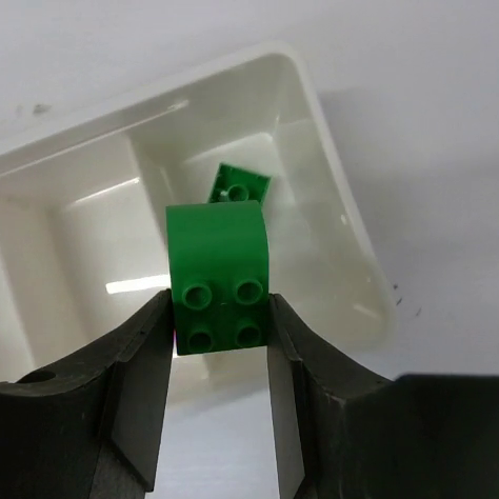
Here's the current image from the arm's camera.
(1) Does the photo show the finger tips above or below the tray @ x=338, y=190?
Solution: The finger tips appear below the tray @ x=338, y=190 in the photo.
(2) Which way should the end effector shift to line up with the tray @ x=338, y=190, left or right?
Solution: Right, that's it.
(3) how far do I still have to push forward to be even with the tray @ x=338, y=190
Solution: That'd be 5.1 cm.
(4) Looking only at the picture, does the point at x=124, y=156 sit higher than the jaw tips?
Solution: Yes.
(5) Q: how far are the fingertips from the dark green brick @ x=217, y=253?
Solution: Something like 2.8 cm.
